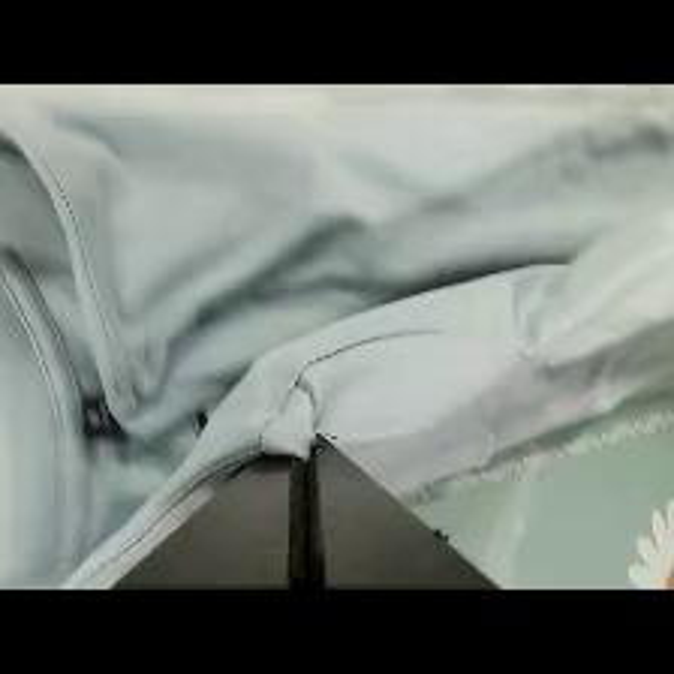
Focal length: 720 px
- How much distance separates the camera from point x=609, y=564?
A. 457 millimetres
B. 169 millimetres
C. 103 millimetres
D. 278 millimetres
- A
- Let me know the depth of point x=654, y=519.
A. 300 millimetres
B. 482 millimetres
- B
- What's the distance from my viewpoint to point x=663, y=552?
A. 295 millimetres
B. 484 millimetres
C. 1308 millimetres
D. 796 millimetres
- B
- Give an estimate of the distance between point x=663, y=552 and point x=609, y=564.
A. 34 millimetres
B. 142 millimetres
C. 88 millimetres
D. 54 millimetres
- D
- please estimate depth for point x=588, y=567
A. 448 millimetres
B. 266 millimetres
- A
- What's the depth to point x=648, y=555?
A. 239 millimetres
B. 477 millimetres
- B
